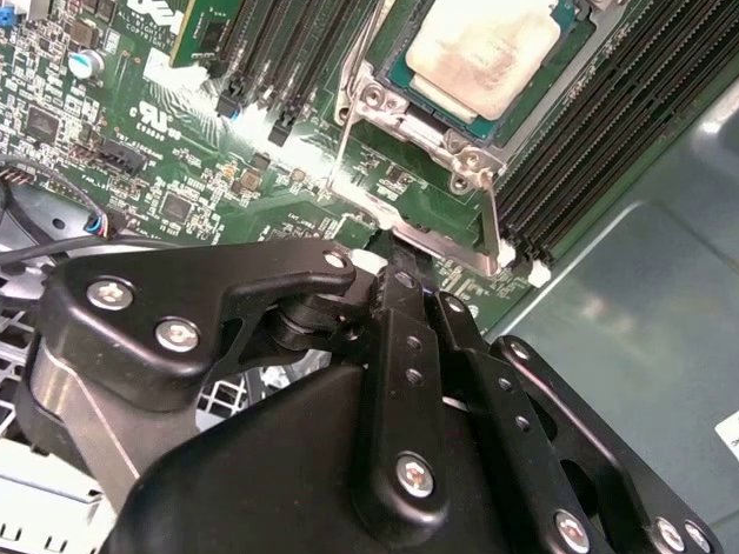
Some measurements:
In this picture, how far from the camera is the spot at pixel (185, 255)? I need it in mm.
I'd say 87 mm.
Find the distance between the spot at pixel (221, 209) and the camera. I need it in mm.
I'd say 205 mm.
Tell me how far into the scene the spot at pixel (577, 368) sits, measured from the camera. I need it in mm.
Around 184 mm.
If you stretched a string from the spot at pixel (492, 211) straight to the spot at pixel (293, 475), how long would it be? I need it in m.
approx 0.159 m
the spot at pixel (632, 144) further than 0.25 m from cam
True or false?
False.
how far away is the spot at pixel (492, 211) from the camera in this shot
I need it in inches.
7.8 in, roughly.
